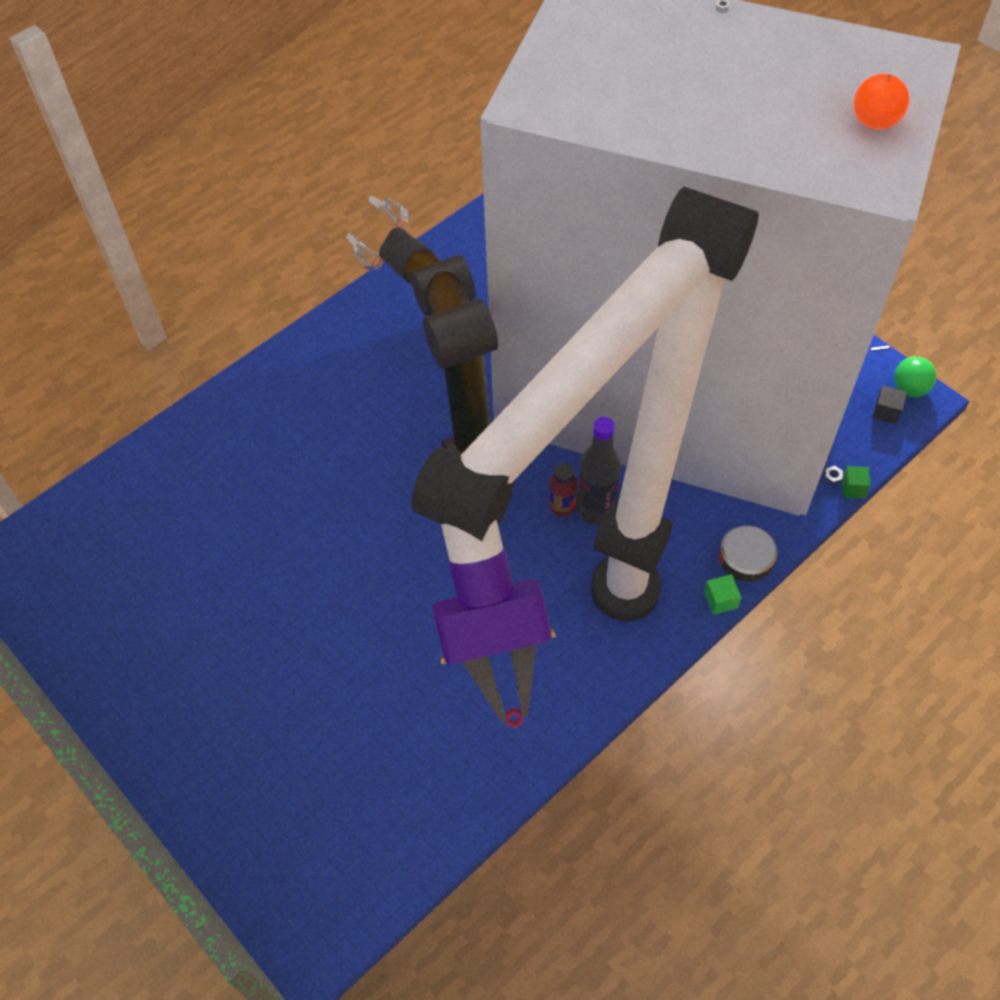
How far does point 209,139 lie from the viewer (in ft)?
12.245

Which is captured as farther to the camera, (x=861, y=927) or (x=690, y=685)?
(x=690, y=685)

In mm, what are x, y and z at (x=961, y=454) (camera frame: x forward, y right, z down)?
(3063, 1168, -115)

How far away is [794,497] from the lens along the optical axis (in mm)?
1869

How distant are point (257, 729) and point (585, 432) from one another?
0.678 m

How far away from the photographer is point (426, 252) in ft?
6.258

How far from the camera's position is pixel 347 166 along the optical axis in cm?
365.7

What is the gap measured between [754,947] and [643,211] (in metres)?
1.620

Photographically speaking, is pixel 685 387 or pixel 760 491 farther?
pixel 760 491

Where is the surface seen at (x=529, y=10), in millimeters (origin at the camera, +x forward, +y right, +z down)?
(4027, 98, -1629)

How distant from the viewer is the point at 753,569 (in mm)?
1816

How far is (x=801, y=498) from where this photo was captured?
186.5 cm

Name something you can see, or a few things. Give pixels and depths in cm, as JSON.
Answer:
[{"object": "can", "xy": [747, 553], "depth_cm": 183.1}, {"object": "cube", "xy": [889, 404], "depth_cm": 196.4}]

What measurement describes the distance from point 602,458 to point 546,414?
46.8cm

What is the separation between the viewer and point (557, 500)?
187.4 centimetres

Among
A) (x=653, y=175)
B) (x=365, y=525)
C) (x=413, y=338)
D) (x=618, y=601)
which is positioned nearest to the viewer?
(x=653, y=175)

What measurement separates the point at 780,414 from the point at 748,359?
11.7cm

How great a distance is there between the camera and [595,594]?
1803mm
